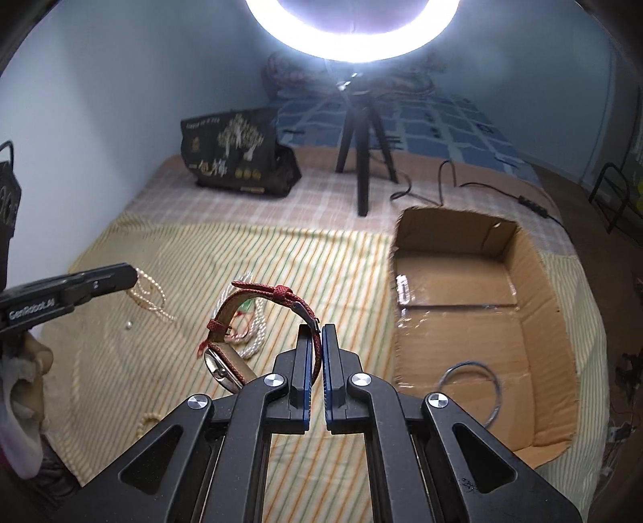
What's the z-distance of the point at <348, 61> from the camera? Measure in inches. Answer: 9.0 inches.
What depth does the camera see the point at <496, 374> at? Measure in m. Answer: 0.176 meters.
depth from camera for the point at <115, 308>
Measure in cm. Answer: 27.5 centimeters.
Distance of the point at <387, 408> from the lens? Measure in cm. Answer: 6.3 centimeters.
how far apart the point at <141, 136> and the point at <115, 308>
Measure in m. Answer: 0.451 meters.
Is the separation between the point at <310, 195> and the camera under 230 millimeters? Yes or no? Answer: No.
